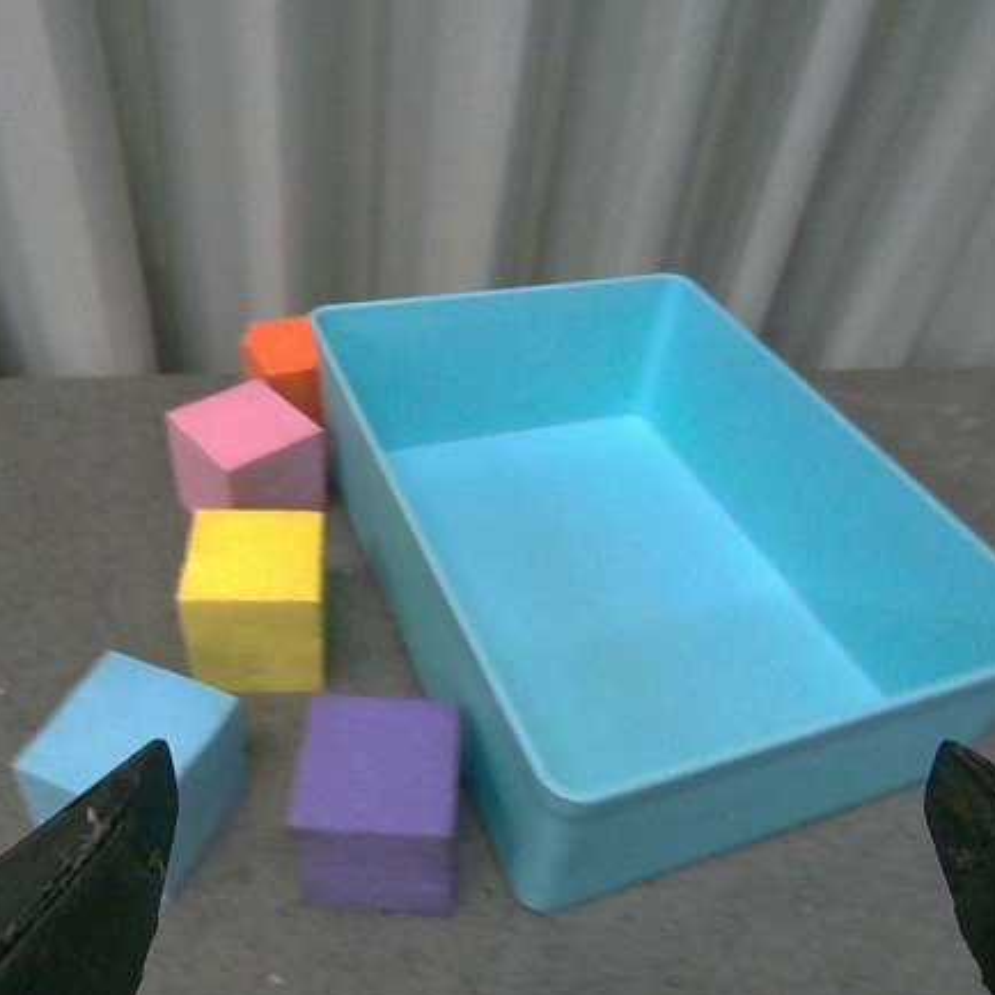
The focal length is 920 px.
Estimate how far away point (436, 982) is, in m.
0.333
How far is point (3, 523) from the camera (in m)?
0.492
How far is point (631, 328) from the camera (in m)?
0.579
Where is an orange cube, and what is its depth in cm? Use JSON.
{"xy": [278, 349], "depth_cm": 54.0}
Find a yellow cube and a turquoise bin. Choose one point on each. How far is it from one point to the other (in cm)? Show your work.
Yellow cube: pixel (253, 601), depth ≈ 37.7 cm
Turquoise bin: pixel (700, 617), depth ≈ 48.7 cm
Offset across the image ≈ 21.4 cm
Depth offset = 48.7 - 37.7 = 11.0 cm
Total distance = sqrt(offset across the image^2 + depth offset^2) = sqrt(21.4^2 + 11.0^2) = 24.1 cm
